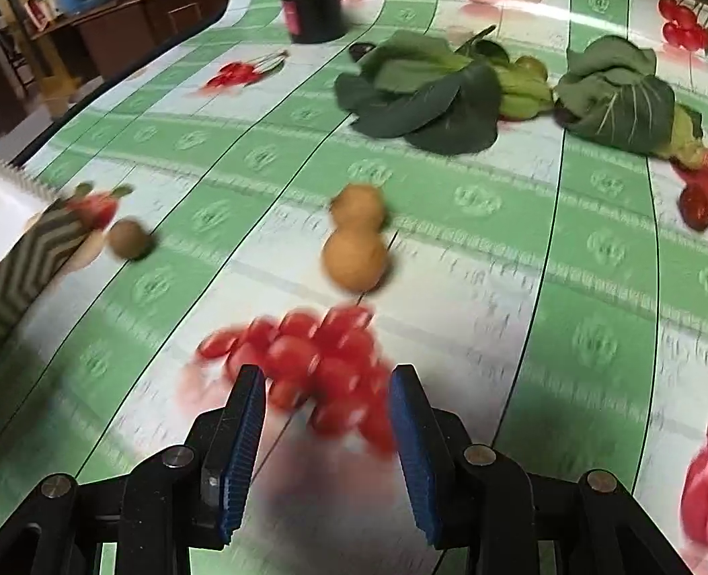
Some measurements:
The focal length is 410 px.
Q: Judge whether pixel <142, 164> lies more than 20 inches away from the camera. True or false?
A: False
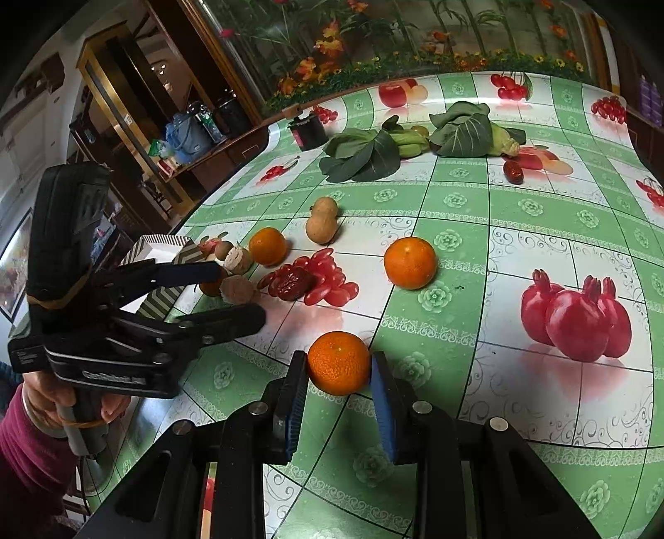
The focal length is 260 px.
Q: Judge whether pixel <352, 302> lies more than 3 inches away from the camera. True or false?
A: True
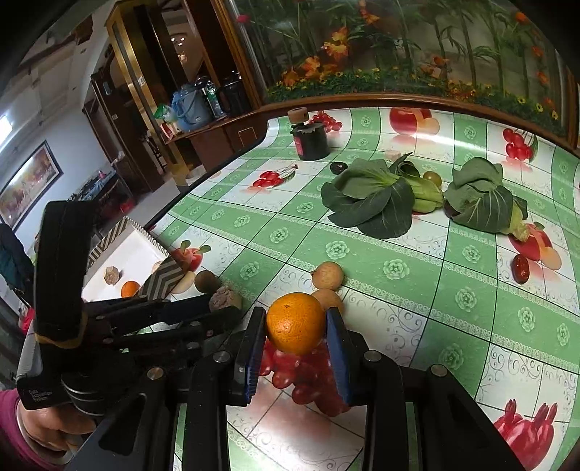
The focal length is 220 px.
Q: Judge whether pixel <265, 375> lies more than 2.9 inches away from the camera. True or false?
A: True
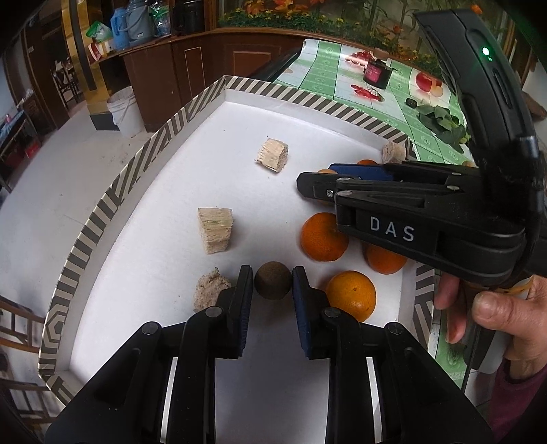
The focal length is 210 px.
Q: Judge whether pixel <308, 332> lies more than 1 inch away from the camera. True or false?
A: True
